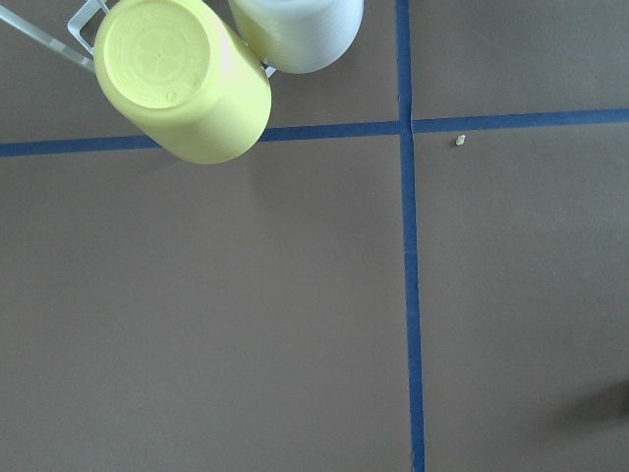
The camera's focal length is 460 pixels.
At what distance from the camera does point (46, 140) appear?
347 mm.
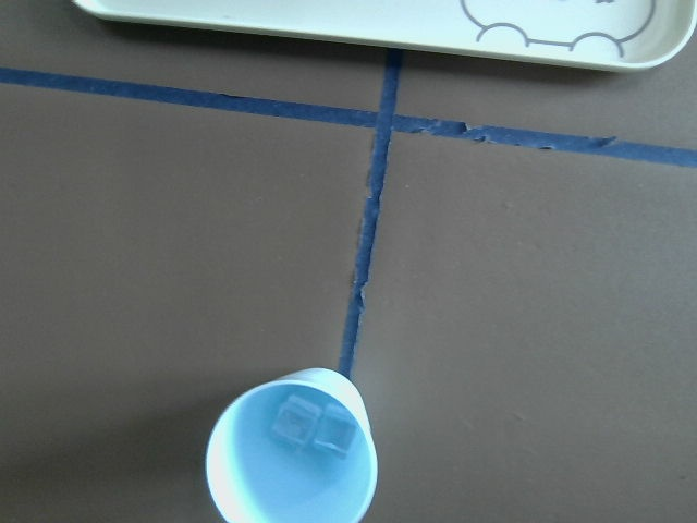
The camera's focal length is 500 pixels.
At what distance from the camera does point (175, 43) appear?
317 mm.
